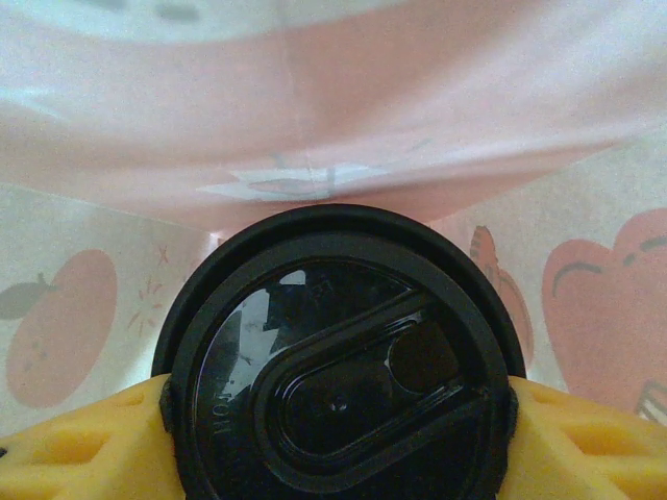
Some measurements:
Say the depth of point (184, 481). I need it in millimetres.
~81 millimetres
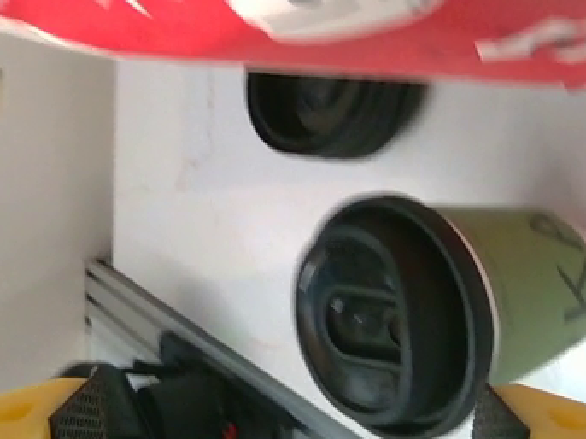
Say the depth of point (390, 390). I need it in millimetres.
~230 millimetres
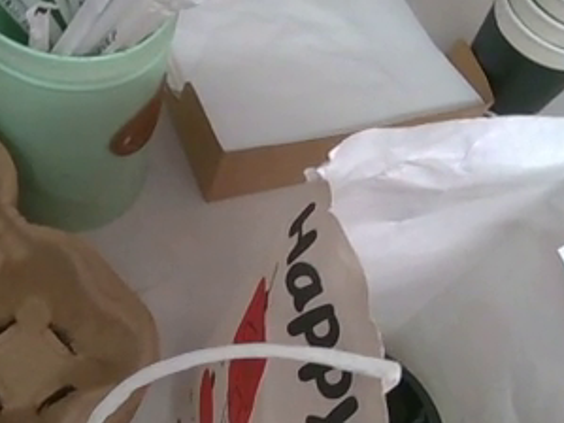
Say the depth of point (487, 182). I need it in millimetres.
~250 millimetres
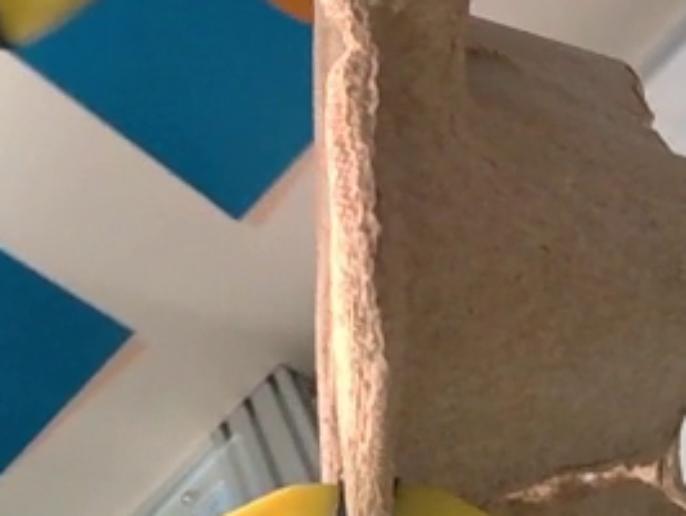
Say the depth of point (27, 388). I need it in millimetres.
~817 millimetres
